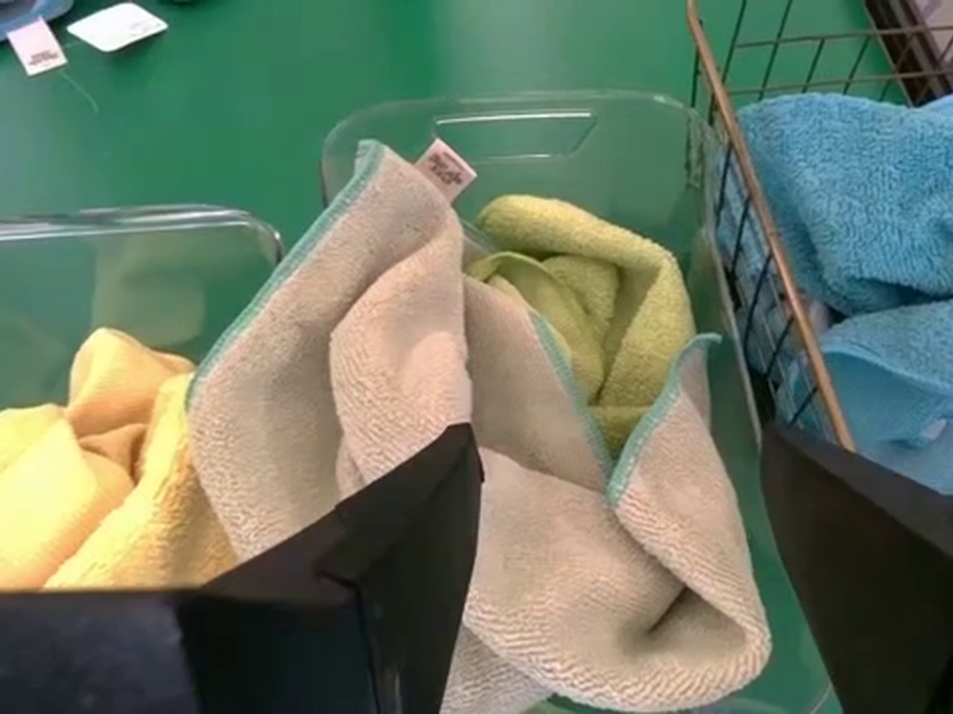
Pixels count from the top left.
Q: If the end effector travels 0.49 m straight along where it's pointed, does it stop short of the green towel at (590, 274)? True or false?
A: False
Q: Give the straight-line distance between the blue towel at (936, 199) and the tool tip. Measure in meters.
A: Approximately 0.216 m
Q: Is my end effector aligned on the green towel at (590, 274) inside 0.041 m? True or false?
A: True
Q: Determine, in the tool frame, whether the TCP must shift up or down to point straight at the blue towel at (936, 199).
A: Up
